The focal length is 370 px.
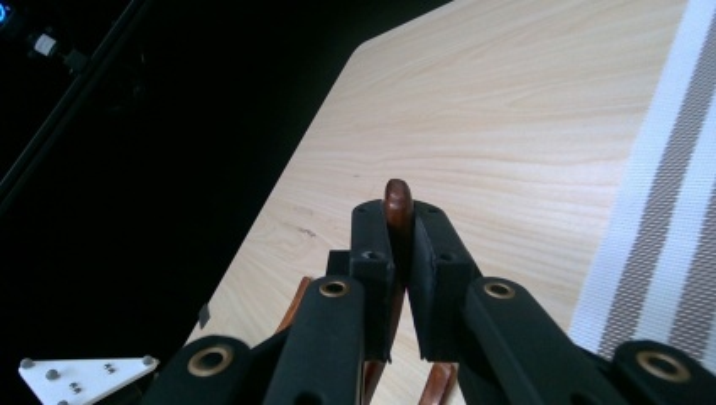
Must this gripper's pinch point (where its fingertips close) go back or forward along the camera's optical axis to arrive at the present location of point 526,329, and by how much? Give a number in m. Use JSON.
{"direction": "back", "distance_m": 0.057}

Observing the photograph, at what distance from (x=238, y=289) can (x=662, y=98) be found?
1.575 feet

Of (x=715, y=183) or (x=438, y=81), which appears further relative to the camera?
(x=438, y=81)

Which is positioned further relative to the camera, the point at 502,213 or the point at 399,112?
the point at 399,112

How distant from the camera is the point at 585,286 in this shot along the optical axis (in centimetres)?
18.5

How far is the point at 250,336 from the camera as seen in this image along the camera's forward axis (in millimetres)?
412

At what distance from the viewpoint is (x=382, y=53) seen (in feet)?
1.781

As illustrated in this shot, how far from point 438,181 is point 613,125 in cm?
12.8

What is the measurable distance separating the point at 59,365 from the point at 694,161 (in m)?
0.426

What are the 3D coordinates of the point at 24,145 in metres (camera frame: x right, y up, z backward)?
(-0.792, 0.134, -0.867)

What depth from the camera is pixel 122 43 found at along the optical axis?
88.1 cm

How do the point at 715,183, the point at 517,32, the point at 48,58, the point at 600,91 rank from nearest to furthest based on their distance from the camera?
the point at 715,183
the point at 600,91
the point at 517,32
the point at 48,58

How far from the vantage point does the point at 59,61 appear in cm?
85.8

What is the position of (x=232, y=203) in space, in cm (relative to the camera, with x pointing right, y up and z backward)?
(-38.9, -0.3, -114.1)

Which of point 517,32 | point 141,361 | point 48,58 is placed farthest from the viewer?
point 48,58

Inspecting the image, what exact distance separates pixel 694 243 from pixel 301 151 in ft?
1.633

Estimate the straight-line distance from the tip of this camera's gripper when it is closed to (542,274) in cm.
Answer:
13.6

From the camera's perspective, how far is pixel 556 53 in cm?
28.0

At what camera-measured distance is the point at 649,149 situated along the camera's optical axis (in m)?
0.194

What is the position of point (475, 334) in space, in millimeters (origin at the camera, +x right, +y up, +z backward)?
(20, -23, -63)

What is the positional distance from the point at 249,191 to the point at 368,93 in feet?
2.488

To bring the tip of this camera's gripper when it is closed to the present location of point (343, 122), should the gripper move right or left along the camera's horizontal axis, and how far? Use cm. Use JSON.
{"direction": "left", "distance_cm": 2.8}

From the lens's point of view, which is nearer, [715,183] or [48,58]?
[715,183]

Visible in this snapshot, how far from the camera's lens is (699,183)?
17.1 centimetres

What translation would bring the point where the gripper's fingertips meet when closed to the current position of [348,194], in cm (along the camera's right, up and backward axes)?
(-1.8, 1.5, -29.4)

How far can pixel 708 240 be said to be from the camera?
158 mm

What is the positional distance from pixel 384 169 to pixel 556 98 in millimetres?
170
